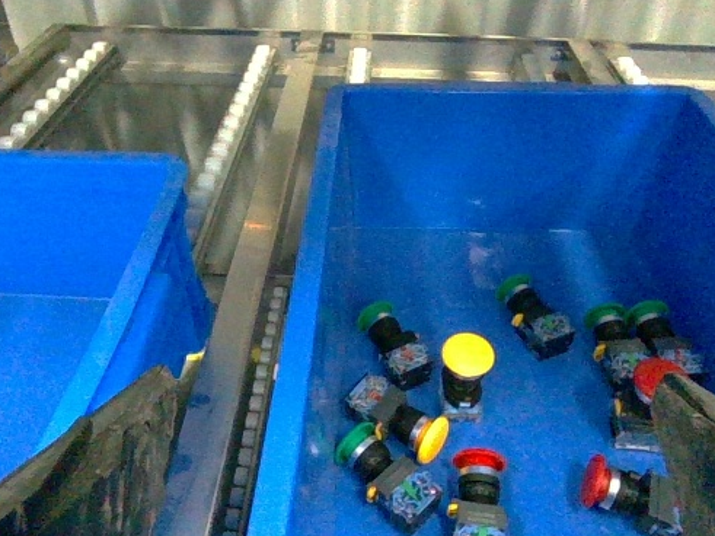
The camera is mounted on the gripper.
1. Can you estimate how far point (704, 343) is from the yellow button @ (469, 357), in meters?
0.206 m.
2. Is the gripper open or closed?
The gripper is open.
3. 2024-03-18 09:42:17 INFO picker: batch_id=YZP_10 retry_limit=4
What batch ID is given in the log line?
The batch ID is YZP_10
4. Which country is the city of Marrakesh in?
Marrakesh is in Morocco.
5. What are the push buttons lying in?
a blue plastic bin
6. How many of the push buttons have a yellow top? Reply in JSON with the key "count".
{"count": 2}
